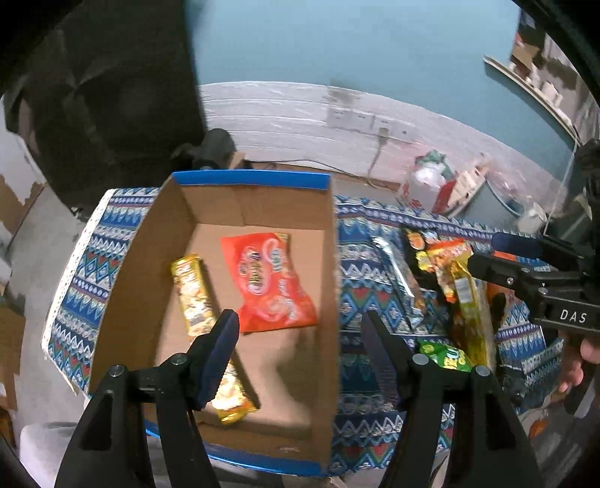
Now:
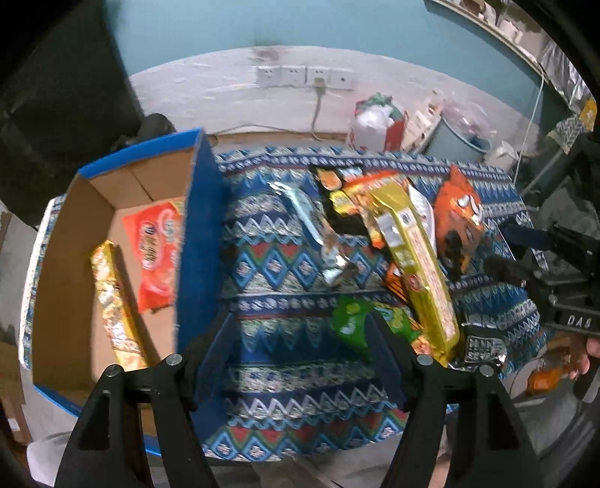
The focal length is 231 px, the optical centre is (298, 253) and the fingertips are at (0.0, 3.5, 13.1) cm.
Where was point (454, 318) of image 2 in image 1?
[494, 361]
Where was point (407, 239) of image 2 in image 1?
[475, 298]
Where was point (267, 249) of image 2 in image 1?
[367, 293]
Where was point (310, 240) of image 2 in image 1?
[397, 289]
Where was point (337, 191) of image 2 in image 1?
[421, 251]
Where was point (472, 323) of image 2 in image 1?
[506, 365]
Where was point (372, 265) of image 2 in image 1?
[437, 315]
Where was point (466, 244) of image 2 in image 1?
[508, 304]
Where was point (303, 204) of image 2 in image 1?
[397, 259]
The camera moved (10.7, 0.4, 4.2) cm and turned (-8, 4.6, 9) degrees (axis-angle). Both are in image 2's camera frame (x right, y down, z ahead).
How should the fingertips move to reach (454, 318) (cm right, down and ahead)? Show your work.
Match in image 1: (494, 361)
Lens distortion: too large to triangulate
Depth by eye ≈ 21.2 cm
Right of the camera ≈ 17.9 cm
Down from the camera ≈ 7.5 cm
From the fingertips = (right, down, depth) - fingertips = (17.9, 7.5, 21.2) - (0.0, 3.5, 13.1) = (17.9, 4.0, 8.1) cm
Between the fingers? no
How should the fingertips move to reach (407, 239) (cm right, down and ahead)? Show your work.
Match in image 1: (475, 298)
Lens distortion: too large to triangulate
Depth by eye ≈ 20.6 cm
Right of the camera ≈ 10.5 cm
Down from the camera ≈ -1.4 cm
From the fingertips = (right, down, depth) - fingertips = (10.5, -1.4, 20.6) - (0.0, 3.5, 13.1) = (10.5, -4.9, 7.5) cm
Between the fingers? no
